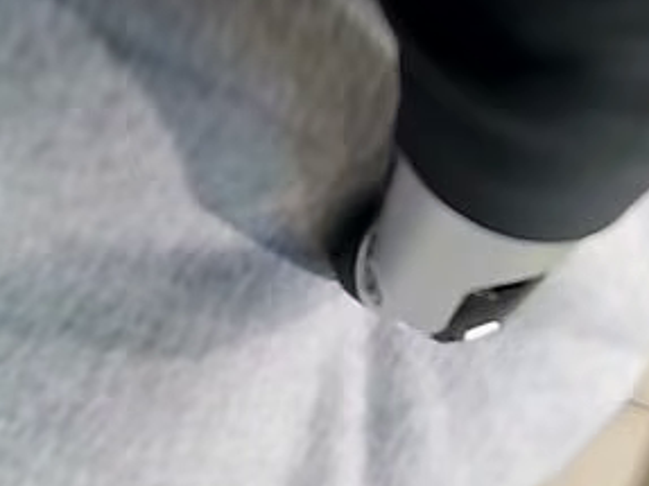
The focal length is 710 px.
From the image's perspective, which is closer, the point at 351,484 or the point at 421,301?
the point at 421,301

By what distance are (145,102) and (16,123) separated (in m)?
0.02

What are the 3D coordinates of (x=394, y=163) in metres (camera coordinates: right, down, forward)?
(0.010, -0.011, 0.100)

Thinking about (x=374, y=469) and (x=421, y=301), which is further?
(x=374, y=469)

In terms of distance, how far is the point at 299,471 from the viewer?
0.14m

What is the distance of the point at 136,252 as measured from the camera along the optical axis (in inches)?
4.94

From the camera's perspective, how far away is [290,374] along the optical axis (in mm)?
134

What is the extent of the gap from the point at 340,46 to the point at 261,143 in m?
0.02

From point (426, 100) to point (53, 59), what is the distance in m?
0.08

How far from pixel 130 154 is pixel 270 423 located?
0.186ft

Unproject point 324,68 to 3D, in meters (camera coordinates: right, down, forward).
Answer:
(0.000, -0.031, 0.128)

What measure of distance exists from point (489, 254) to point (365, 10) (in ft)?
0.20

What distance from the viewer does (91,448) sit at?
0.405 ft

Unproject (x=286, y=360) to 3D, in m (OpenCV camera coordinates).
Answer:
(-0.007, 0.023, 0.134)

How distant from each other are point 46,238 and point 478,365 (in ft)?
0.30

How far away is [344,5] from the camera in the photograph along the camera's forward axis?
0.421 ft

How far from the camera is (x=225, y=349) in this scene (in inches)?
5.12

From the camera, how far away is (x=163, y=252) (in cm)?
12.7

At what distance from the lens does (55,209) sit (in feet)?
0.40

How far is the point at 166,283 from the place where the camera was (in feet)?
0.42
